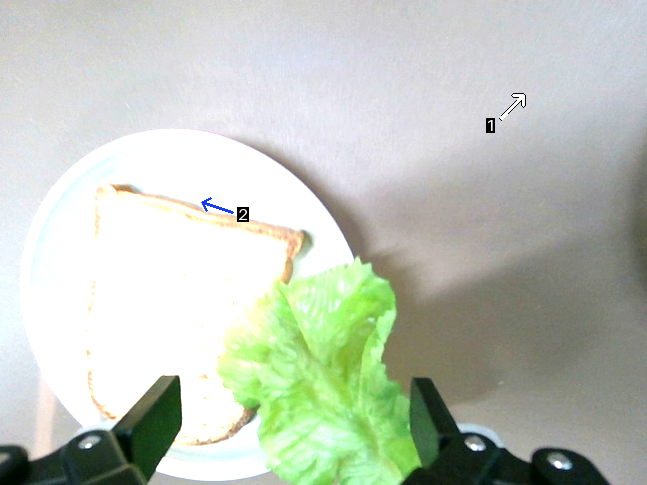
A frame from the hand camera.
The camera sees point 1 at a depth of 0.198 meters.
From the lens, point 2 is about 0.220 meters away.
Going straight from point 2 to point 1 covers 0.179 meters.
